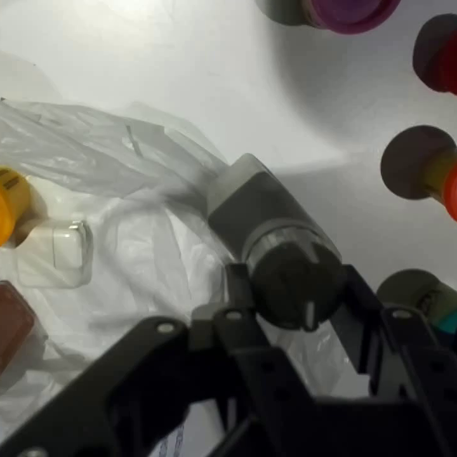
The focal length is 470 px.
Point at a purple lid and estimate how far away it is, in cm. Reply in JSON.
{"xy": [347, 21], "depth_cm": 24.8}
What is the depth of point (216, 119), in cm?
31.5
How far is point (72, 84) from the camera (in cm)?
30.7
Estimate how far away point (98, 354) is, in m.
0.37
